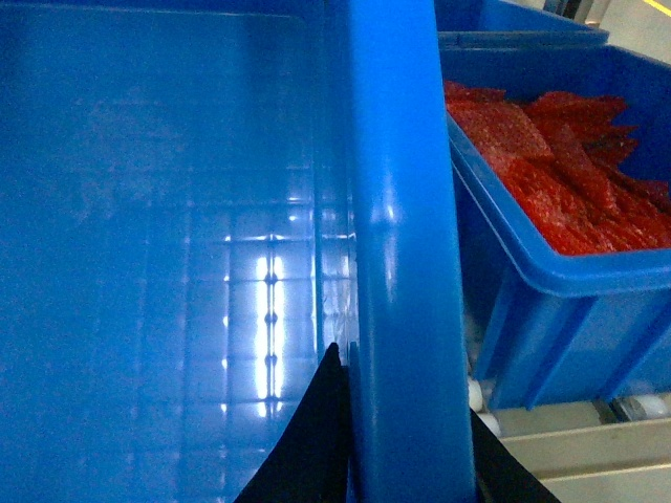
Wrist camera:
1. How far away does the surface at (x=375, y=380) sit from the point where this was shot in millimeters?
65
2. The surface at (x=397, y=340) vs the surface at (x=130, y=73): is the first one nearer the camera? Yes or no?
yes
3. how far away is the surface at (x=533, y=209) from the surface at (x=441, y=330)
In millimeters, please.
360
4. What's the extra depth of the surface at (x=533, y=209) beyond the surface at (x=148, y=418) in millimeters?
182
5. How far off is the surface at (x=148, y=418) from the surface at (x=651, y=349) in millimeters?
315
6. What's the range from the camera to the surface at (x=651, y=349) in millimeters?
284
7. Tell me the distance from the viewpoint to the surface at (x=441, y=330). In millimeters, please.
65
